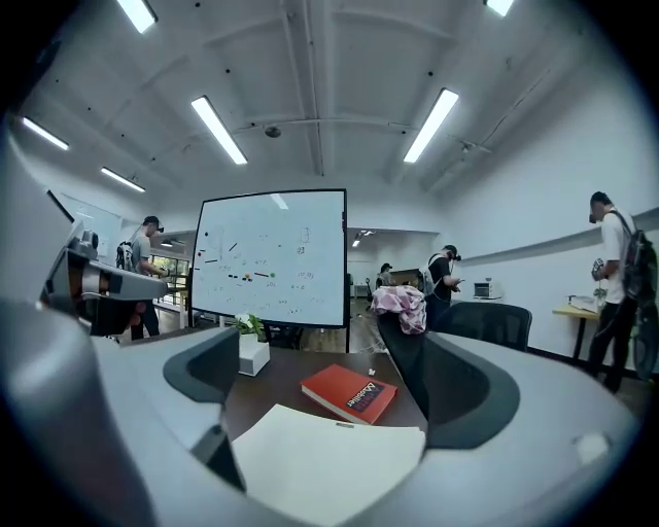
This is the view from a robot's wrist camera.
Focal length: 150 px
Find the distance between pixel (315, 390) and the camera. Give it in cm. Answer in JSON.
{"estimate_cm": 37.4}
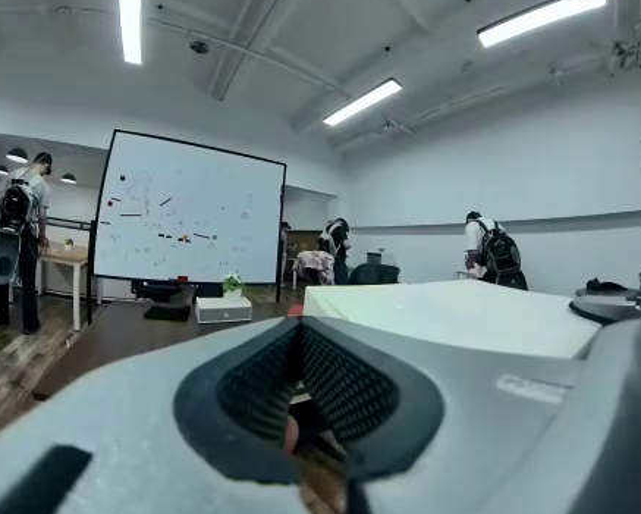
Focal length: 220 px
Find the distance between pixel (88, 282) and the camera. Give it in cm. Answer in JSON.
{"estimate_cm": 92.9}
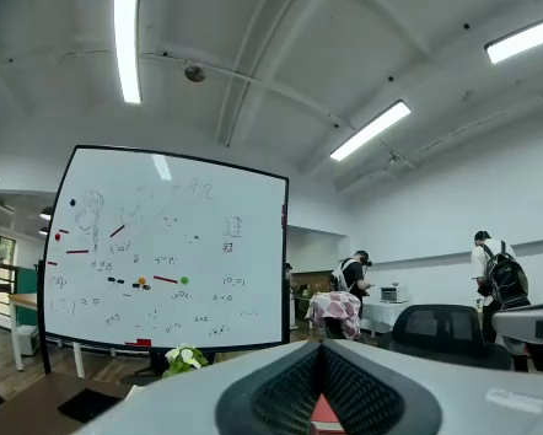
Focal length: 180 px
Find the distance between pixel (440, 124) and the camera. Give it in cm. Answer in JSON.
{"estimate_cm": 195.9}
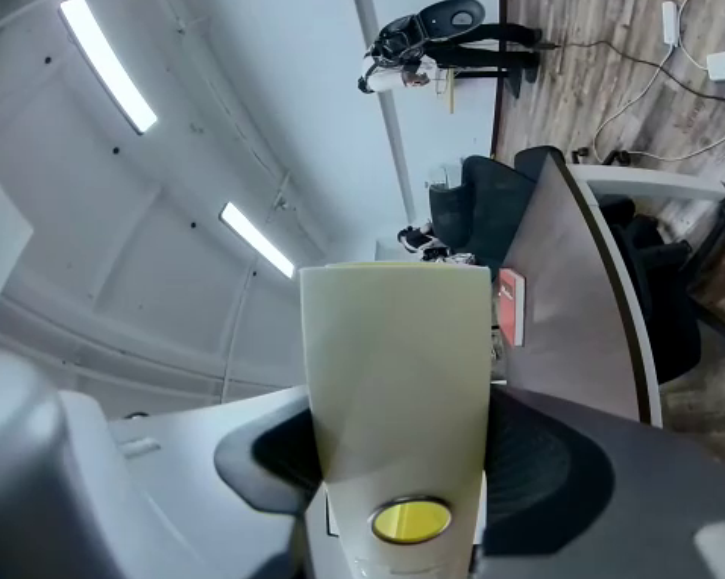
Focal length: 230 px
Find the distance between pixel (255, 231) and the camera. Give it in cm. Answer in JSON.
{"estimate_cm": 240.8}
